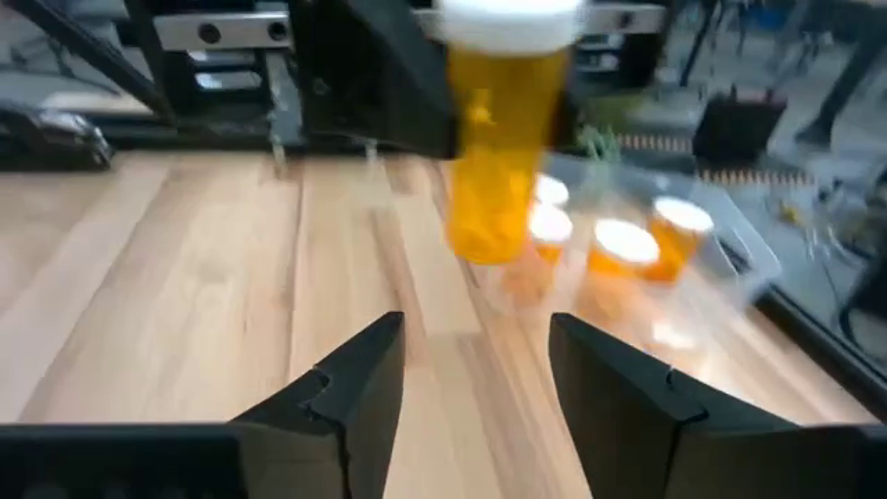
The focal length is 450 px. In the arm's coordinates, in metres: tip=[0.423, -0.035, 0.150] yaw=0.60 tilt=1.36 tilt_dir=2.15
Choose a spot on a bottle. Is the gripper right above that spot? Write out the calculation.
Bottle: pixel (506, 154)
Going straight down, the gripper lands at: (483, 327)
Error right in the image ≈ 0.000 m
Error up in the image ≈ 0.010 m
Image right, in the arm's axes = (cos(yaw), sin(yaw)) = (cos(0.60), sin(0.60)) = (0.825, 0.565)
Image up, in the arm's axes = (-sin(yaw), cos(yaw)) = (-0.565, 0.825)
Move = error right × image right + error up × image up = 0.000 × (0.825, 0.565) + 0.010 × (-0.565, 0.825) = (-0.006, 0.008) m
Goal = tip + move = (0.423, -0.035) + (-0.006, 0.008) = (0.417, -0.027) m
Length of the move = √((-0.006)² + 0.008²) = 0.010 m
Lined up (within 0.02 m)? 0.010 < 0.02, so yes
